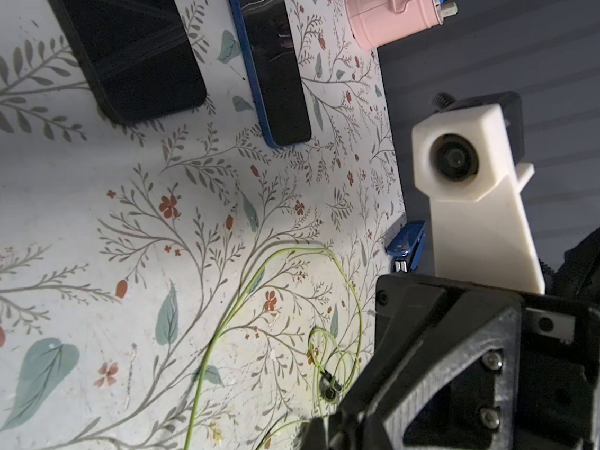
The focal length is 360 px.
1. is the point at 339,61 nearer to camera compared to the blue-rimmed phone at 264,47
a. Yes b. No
b.
